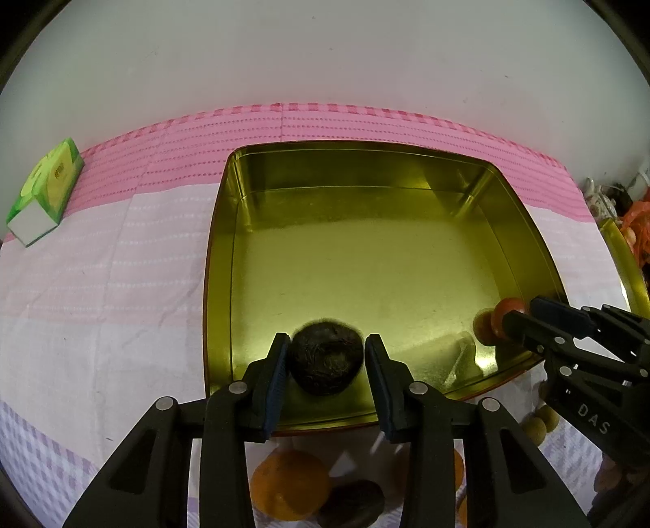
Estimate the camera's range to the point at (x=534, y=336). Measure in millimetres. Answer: 102 mm.
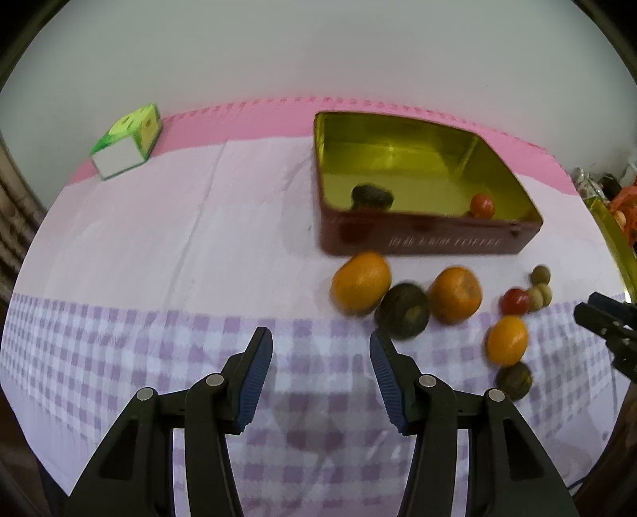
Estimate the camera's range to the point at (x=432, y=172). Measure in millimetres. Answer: 267 mm.
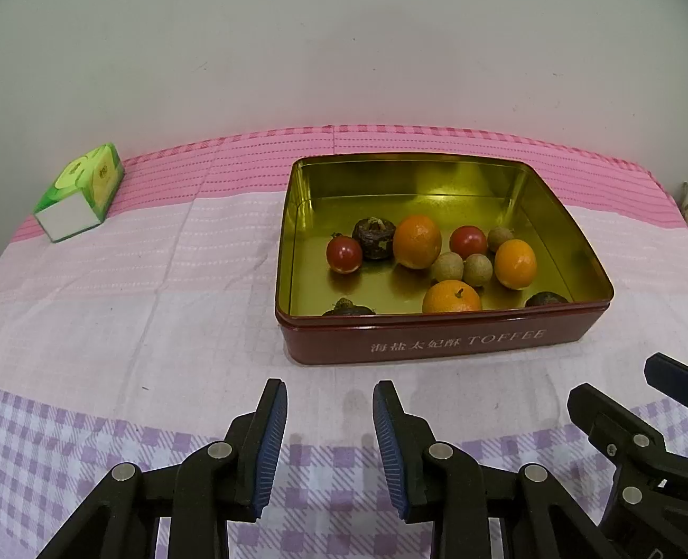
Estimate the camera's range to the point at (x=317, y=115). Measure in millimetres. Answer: 413 mm.
